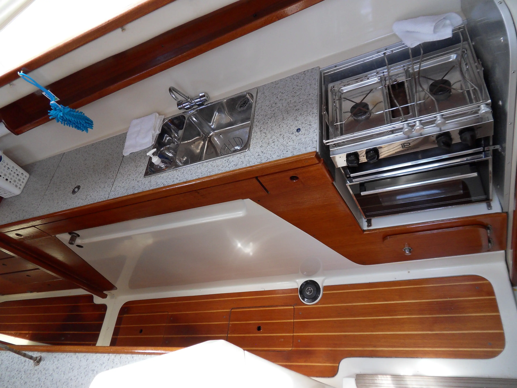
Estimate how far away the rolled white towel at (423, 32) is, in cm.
125.2
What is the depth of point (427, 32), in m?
1.216
